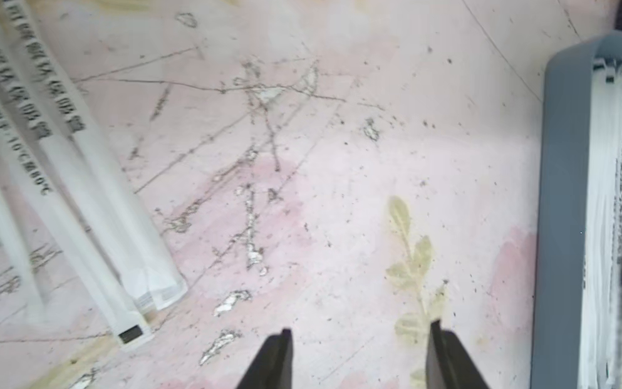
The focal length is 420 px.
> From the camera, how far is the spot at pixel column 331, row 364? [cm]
Close to 25 cm.
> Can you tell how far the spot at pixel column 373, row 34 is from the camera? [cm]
Around 23 cm.
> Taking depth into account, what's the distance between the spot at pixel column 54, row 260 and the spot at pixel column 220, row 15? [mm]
Around 122 mm.
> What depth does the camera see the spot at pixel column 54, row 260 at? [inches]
Maybe 8 in.
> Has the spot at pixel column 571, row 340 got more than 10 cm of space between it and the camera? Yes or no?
Yes
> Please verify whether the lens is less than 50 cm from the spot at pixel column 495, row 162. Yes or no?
Yes
